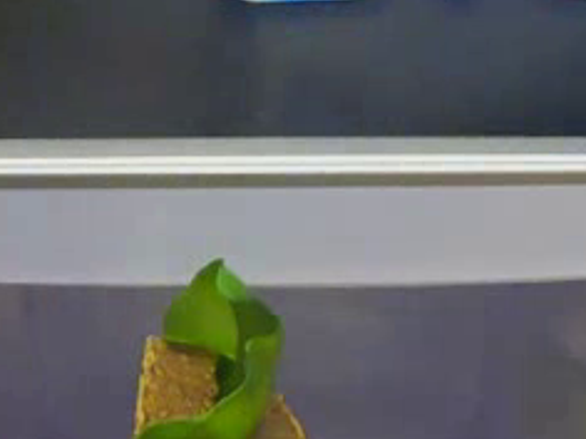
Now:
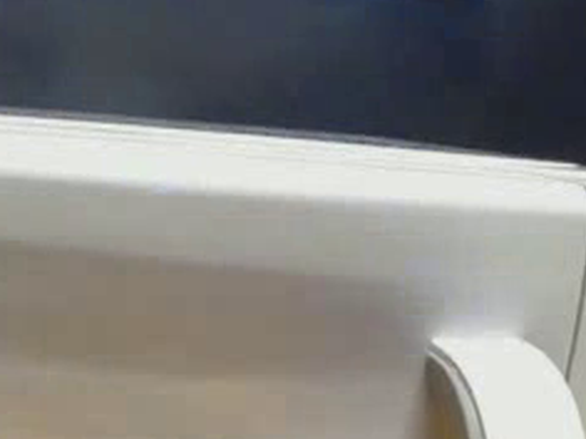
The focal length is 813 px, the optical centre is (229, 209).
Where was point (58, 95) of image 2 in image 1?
[350, 120]
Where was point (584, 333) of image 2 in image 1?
out of view
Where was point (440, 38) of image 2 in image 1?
out of view
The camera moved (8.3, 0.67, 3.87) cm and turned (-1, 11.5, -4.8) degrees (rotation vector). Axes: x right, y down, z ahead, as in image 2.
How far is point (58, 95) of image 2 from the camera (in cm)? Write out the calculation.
In image 1: (350, 120)
Lens distortion: too large to triangulate
Depth by eye ≈ 48.4 cm
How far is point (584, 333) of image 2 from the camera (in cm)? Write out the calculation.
In image 1: out of view, so can't triangulate
Depth by eye ≈ 15.1 cm
